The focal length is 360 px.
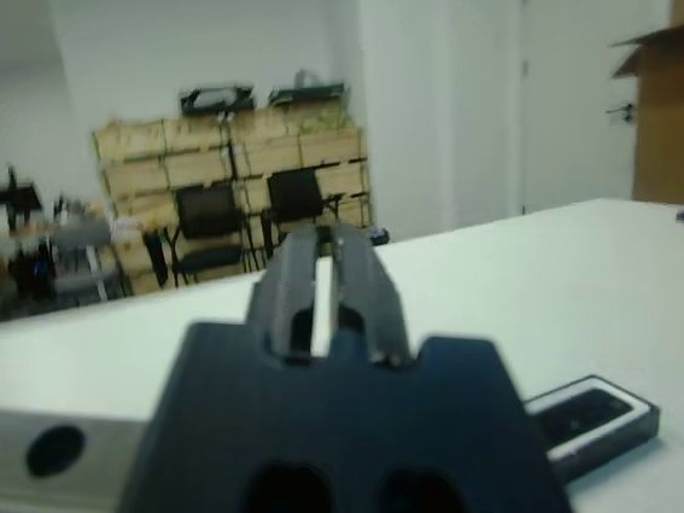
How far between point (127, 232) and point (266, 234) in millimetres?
1011

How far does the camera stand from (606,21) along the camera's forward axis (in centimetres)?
231.0

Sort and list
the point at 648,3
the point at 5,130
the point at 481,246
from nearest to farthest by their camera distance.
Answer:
1. the point at 481,246
2. the point at 648,3
3. the point at 5,130

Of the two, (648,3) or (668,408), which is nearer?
(668,408)

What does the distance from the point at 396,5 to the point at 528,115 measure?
1.349 m

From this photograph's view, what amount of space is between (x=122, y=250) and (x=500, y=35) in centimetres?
329.1

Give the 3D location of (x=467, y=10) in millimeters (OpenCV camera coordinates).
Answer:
(940, -1853, 2770)

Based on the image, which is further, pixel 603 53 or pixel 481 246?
pixel 603 53

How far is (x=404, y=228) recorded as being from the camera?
2.996m

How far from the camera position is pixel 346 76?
114.97 inches

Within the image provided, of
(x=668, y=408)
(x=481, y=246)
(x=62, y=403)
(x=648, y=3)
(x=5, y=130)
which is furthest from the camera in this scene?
(x=5, y=130)

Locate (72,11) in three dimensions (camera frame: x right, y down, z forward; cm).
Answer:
(-206.4, -188.8, 258.9)

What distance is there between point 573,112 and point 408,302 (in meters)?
2.877

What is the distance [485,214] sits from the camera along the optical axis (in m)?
3.119

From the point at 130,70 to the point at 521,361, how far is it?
346.5 centimetres

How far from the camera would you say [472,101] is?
2.914 m

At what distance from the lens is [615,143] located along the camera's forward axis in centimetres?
243.4

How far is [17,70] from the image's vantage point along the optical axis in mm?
2852

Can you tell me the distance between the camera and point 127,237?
2.481m

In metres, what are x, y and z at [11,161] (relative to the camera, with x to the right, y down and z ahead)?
(-2.941, -0.853, 2.962)

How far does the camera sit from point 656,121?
6.433 ft

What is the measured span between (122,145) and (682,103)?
346.5 centimetres

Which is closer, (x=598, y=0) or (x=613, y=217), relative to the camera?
(x=613, y=217)
